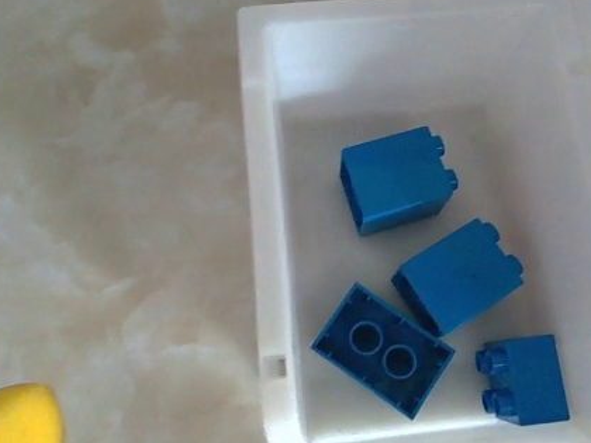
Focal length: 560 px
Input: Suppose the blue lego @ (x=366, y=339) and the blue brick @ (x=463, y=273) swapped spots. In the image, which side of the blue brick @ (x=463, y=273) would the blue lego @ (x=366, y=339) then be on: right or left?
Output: right
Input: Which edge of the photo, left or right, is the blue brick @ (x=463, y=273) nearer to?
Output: right
